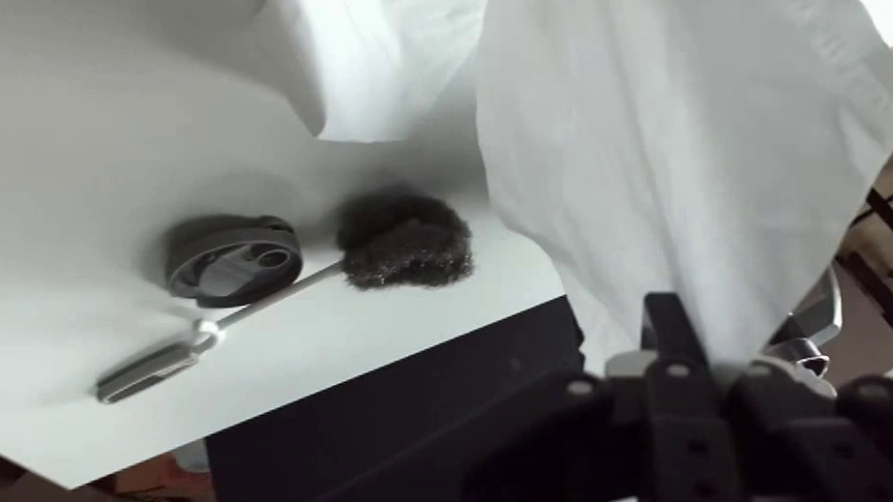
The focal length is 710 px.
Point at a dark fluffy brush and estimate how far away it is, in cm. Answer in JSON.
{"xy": [403, 238], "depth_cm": 49.6}
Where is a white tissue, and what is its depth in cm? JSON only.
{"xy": [738, 175], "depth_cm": 14.3}
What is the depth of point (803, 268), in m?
0.135
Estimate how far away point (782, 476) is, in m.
0.105
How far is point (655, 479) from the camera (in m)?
0.092
